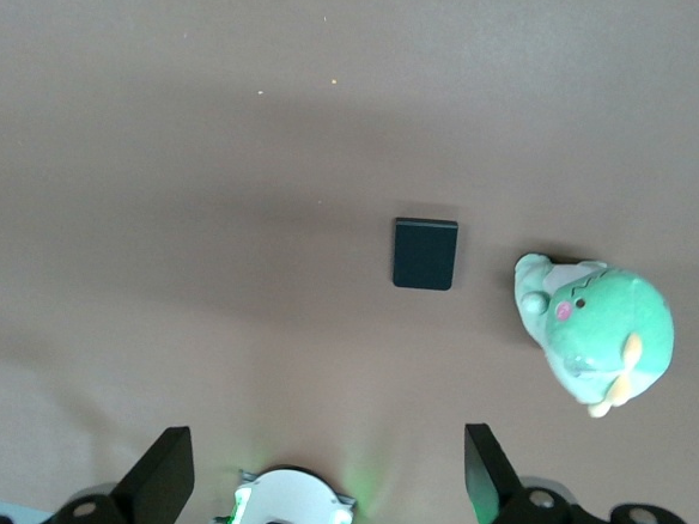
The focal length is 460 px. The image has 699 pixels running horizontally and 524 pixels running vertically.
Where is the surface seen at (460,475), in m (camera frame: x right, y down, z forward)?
(0.163, 0.315, 0.673)

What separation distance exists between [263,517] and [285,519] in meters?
0.036

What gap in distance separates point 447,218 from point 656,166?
223mm

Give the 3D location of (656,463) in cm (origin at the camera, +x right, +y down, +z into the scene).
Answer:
(41.7, 27.4, 61.2)

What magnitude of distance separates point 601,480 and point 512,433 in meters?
0.147

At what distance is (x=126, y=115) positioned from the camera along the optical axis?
549 mm

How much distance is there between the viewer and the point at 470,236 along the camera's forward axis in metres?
0.537

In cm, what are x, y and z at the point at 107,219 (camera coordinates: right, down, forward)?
(-31.4, -5.5, 60.4)

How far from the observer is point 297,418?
26.73 inches

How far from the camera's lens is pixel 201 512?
792 mm

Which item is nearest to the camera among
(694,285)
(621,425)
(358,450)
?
(694,285)

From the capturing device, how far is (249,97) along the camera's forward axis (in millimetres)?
518

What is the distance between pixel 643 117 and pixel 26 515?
1.176 m

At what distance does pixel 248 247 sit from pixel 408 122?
24.8 centimetres

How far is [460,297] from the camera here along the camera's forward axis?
1.863 ft

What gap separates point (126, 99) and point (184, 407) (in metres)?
0.442

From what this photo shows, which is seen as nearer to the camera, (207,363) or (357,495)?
(207,363)

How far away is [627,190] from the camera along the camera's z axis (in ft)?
1.606

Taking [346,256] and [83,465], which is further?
[83,465]

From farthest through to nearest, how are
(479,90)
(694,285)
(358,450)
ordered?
(358,450) → (694,285) → (479,90)

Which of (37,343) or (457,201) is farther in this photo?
(37,343)

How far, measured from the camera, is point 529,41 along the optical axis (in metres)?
0.453

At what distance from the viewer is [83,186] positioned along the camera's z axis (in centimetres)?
59.2
